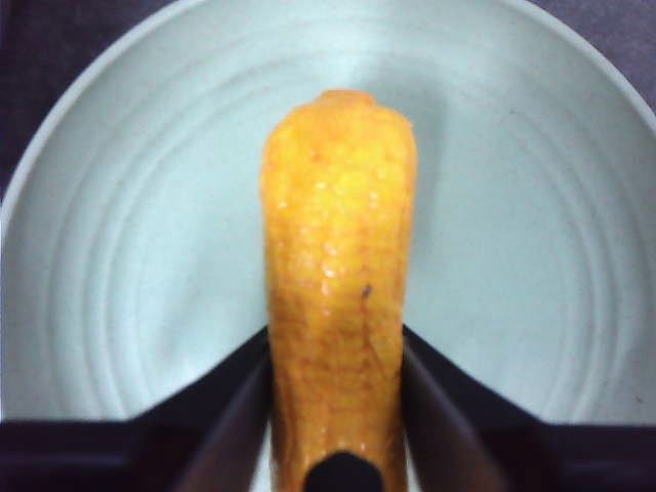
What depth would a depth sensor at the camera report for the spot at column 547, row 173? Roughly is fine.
15 centimetres.
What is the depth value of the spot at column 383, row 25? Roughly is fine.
14 centimetres.
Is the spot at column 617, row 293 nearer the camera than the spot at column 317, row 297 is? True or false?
False.
